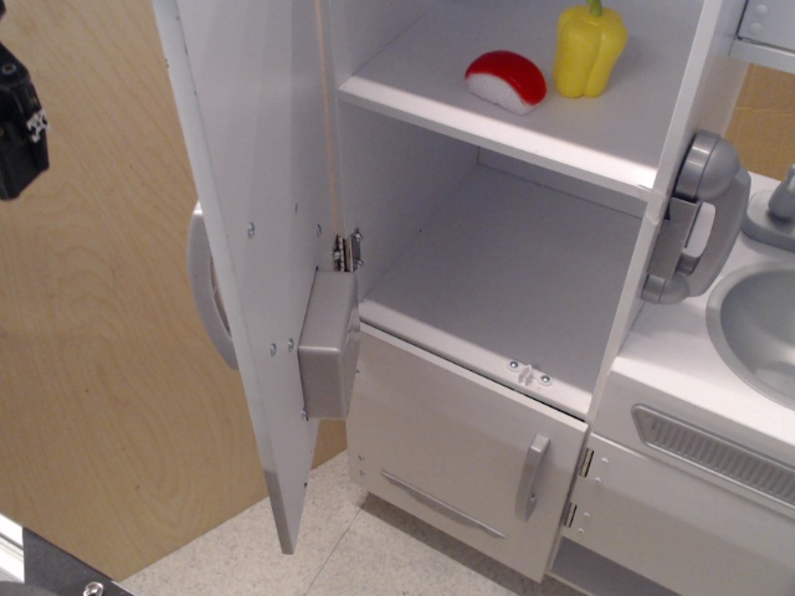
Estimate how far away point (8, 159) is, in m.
0.31
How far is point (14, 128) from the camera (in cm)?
30.9
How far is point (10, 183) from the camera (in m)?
0.33
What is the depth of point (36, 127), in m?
0.31
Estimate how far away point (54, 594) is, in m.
0.26
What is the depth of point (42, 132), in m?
0.33
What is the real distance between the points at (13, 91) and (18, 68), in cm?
0.9
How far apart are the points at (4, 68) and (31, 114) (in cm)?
2.0
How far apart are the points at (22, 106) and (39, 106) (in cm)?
0.7
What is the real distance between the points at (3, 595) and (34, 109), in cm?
18.4
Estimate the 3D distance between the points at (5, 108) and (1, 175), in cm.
3.5
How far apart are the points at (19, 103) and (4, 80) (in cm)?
1.3
